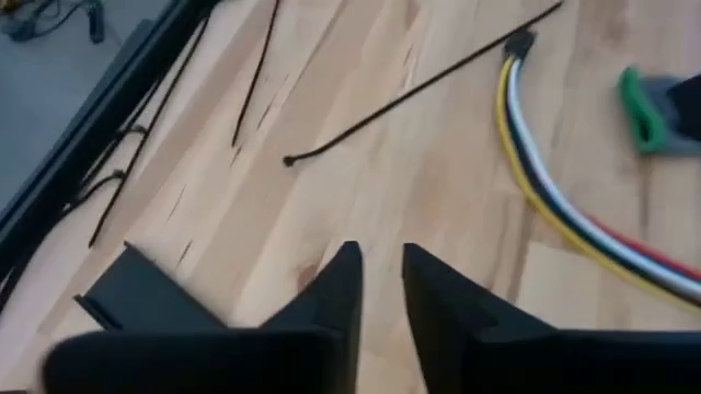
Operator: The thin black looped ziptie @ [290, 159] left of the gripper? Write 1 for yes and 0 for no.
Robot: 1
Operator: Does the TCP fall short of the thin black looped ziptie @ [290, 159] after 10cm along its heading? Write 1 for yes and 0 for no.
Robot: 1
